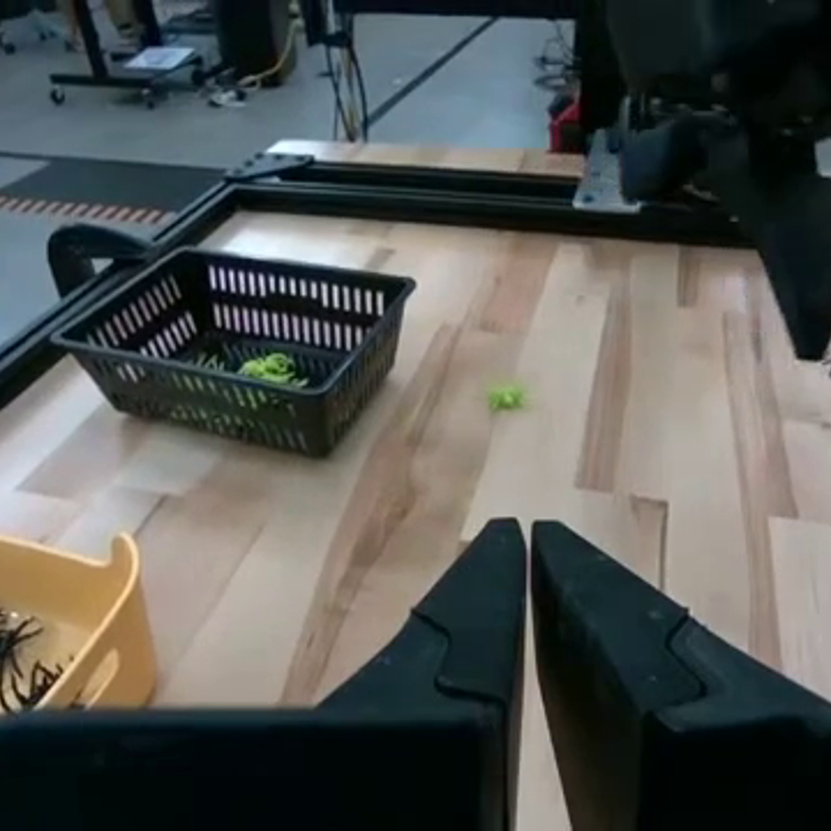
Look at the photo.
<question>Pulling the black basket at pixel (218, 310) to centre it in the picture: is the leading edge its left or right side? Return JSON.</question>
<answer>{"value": "right"}</answer>
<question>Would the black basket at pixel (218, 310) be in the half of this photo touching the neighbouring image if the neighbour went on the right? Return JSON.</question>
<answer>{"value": "no"}</answer>
